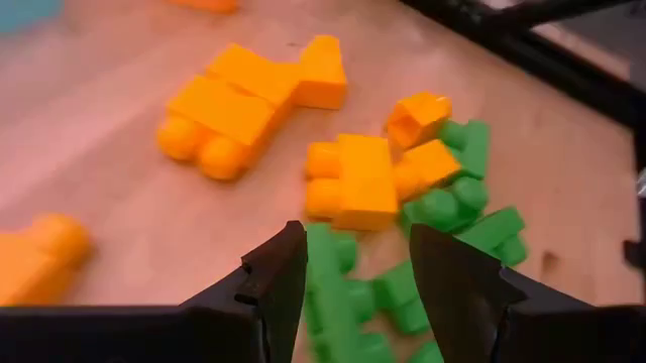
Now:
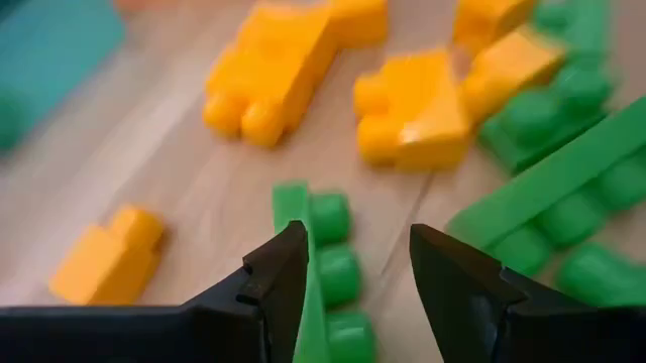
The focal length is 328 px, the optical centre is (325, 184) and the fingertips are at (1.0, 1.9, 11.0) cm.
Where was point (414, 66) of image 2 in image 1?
[364, 145]
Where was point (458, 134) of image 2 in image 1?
[390, 211]
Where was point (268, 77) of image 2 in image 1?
[235, 119]
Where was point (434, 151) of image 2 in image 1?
[369, 220]
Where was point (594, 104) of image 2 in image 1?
[476, 209]
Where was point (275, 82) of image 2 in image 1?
[241, 124]
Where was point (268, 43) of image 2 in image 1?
[237, 84]
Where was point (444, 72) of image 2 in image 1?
[385, 158]
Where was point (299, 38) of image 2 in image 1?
[269, 91]
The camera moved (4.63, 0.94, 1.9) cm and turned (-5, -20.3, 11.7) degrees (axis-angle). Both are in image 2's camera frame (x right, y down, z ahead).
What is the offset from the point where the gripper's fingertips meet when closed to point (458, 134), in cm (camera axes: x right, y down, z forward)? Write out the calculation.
Same point in image 1: (390, 211)
Lens distortion: small
Corrected for the turn = (390, 211) rotated by (5, 20.3, -11.7) degrees = (527, 155)
Parallax in x = 527 − 458 = 69 px
Pixels from centre = 527 − 325 = 202 px
Depth = (focal length × move right − pixels from centre × move ahead) ÷ parallax = (328 × 4.63 − 202 × 1.9) ÷ 69 = (1518.64 − 383.8) ÷ 69 = 1134.84 ÷ 69 = 16.4 cm
Right of the camera = (x − centre x) × depth ÷ focal length = (458 − 325) × 16.4 ÷ 328 = 6.6 cm
Down from the camera = (y − centre y) × depth ÷ focal length = (134 − 184) × 16.4 ÷ 328 = -2.5 cm
Offset = (right, down, depth) − fingertips = (6.6, -2.5, 16.4) − (1.0, 1.9, 11.0) = (5.6, -4.4, 5.4) cm
If I closed now, would that point be between the fingertips? no
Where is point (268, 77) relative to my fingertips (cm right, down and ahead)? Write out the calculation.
Same point in image 1: (235, 119)
Lens distortion: small
Corrected for the turn = (235, 119) rotated by (5, 20.3, -11.7) degrees = (338, 99)
Parallax in x = 338 − 268 = 70 px
Pixels from centre = 338 − 325 = 13 px
Depth = (focal length × move right − pixels from centre × move ahead) ÷ parallax = (328 × 4.63 − 13 × 1.9) ÷ 70 = (1518.64 − 24.7) ÷ 70 = 1493.94 ÷ 70 = 21.3 cm
Right of the camera = (x − centre x) × depth ÷ focal length = (268 − 325) × 21.3 ÷ 328 = -3.7 cm
Down from the camera = (y − centre y) × depth ÷ focal length = (77 − 184) × 21.3 ÷ 328 = -6.9 cm
Offset = (right, down, depth) − fingertips = (-3.7, -6.9, 21.3) − (1.0, 1.9, 11.0) = (-4.7, -8.8, 10.3) cm
If I closed now, would that point be between the fingertips? no
